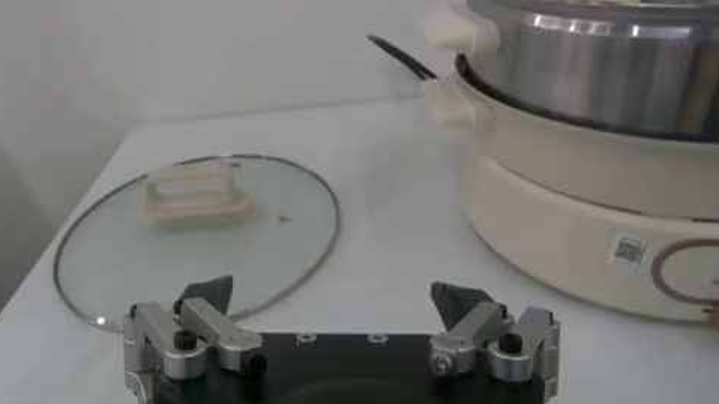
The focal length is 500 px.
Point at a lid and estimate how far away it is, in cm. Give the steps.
Position in the image: (233, 215)
Opposite edges: (56, 255), (338, 226)
Span in pixels = √((338 - 56)² + (255 - 226)²) = 283 px
Actual span ≈ 27.9 cm
Distance = focal length · actual span / span in pixels = 500 · 27.9 / 283 = 49.3 cm
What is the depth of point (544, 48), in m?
0.301
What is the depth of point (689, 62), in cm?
25.6
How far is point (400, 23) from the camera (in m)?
0.665
